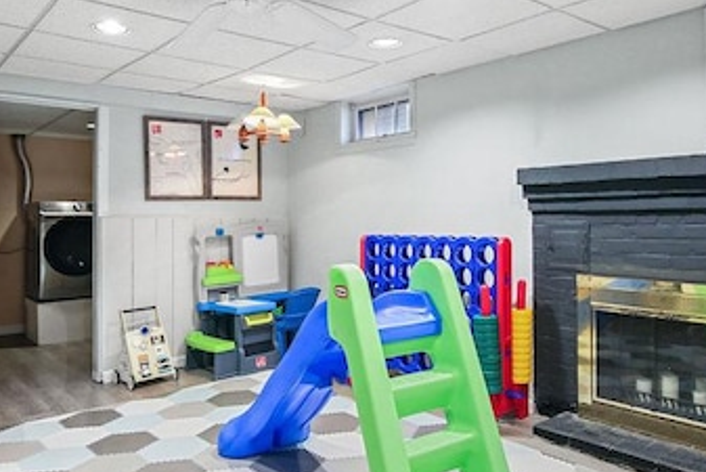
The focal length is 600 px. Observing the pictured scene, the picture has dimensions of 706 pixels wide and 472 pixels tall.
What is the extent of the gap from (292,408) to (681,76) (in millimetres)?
3010

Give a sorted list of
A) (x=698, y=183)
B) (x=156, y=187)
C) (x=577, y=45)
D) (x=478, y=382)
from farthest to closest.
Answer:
(x=156, y=187)
(x=577, y=45)
(x=698, y=183)
(x=478, y=382)

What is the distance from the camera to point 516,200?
444 cm

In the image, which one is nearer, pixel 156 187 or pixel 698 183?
pixel 698 183

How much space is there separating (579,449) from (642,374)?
0.65 metres

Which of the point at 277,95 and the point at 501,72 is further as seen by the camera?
the point at 277,95

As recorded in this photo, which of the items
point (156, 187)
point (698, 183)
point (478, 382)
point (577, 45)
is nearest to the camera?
point (478, 382)

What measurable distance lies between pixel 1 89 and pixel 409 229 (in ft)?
11.4

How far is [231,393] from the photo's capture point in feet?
16.2

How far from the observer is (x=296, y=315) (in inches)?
231

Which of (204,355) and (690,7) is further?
(204,355)

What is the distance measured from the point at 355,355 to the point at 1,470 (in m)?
2.45

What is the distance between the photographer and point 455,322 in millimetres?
2683

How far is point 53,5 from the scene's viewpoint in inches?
130

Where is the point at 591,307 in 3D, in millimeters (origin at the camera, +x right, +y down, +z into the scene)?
(1581, 473, 3907)

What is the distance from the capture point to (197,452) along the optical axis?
3.71 metres

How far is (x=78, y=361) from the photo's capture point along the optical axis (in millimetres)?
6233

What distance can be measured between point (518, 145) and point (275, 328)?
281cm

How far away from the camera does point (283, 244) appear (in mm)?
6530

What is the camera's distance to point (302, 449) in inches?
147

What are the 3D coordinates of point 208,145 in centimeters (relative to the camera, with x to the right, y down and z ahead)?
(-143, -89, 604)

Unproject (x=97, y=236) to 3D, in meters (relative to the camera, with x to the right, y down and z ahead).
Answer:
(-2.24, 0.00, 5.34)

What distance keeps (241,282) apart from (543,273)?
3.11 m
